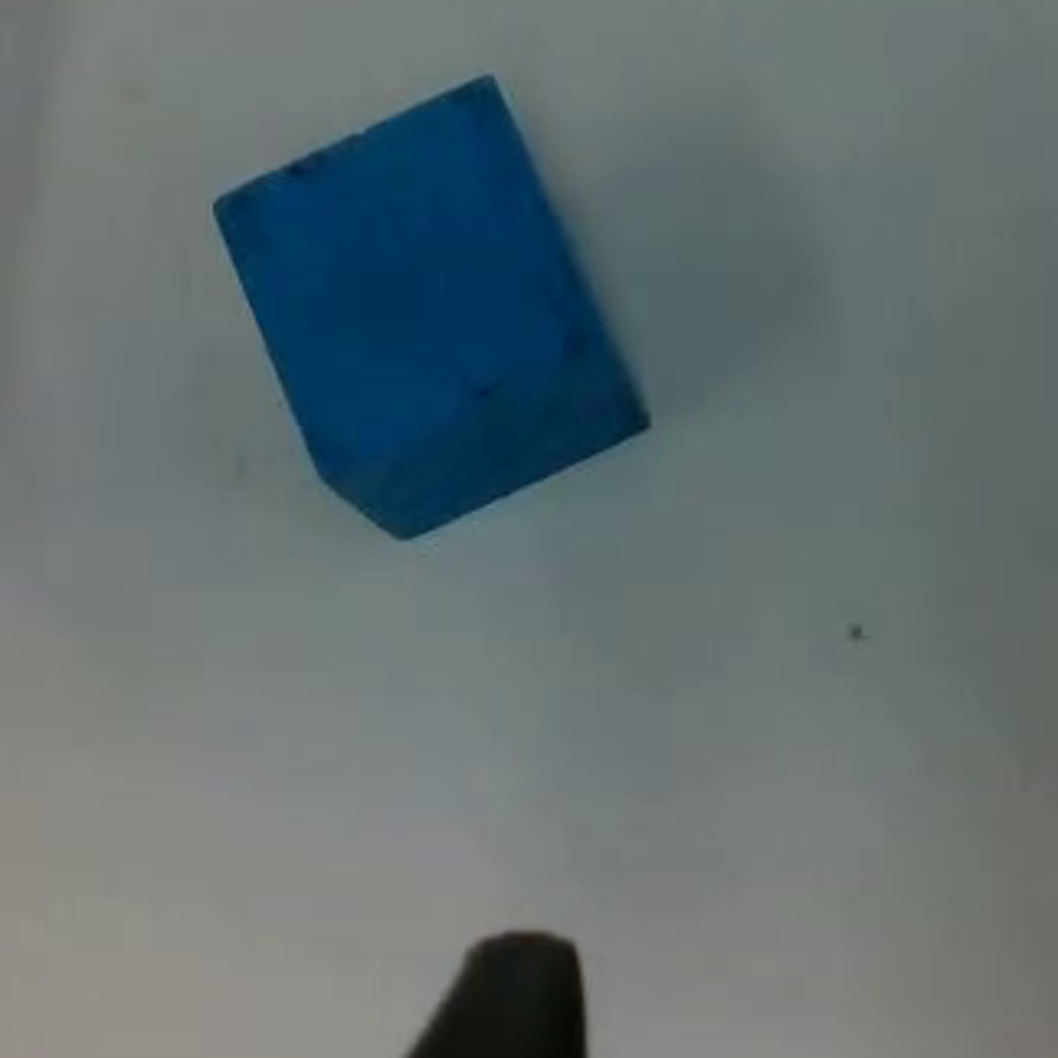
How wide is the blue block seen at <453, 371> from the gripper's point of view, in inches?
Around 2in

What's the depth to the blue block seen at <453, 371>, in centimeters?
Around 30cm

